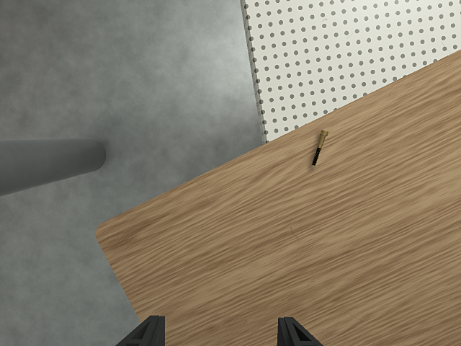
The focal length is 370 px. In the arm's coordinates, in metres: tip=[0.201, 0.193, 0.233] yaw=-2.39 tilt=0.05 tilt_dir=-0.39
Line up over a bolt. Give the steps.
Bolt: pixel (320, 145)
Where the gripper would land: (227, 214)
Offset right in the picture ~ 0.073 m
Offset up in the picture ~ 0.059 m
Picture right, in the arm's axes = (cos(yaw), sin(yaw)) = (cos(-2.39), sin(-2.39)) = (-0.731, -0.683)
Picture up, in the arm's axes = (-sin(yaw), cos(yaw)) = (0.683, -0.731)
Move = offset right * picture right + offset up * picture up = 0.073 * (-0.731, -0.683) + 0.059 * (0.683, -0.731) = (-0.013, -0.093) m
New position = tip + move = (0.201, 0.193) + (-0.013, -0.093) = (0.188, 0.100) m
Length of the move = sqrt((-0.013)**2 + (-0.093)**2) = 0.094 m
Lined up to begin with (within 0.02 m)? 0.094 >= 0.02, so no
